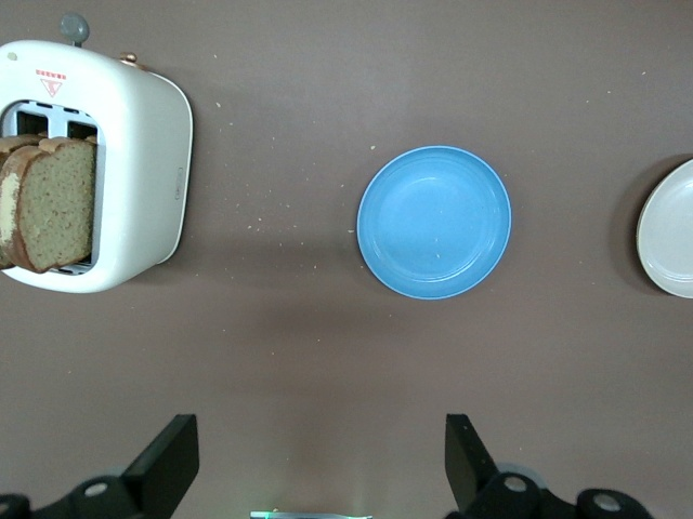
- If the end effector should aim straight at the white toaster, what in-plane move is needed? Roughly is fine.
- 18 centimetres left; 14 centimetres up
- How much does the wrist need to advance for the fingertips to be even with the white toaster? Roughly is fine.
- approximately 24 centimetres
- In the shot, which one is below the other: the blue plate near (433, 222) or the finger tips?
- the finger tips
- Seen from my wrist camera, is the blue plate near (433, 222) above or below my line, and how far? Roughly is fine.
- 8 centimetres up
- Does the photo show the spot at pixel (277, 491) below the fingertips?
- yes
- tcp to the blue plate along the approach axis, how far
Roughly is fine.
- approximately 39 centimetres
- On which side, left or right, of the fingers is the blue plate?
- right
